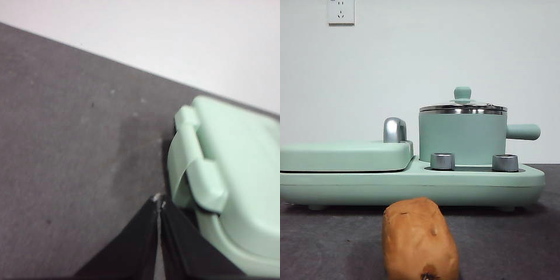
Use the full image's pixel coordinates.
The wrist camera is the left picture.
The image puts the griddle cover at (260, 181) at a depth of two hundred fifty-five millimetres.
The side-to-side move that centers the gripper on the griddle cover at (260, 181) is ninety-six millimetres to the right.
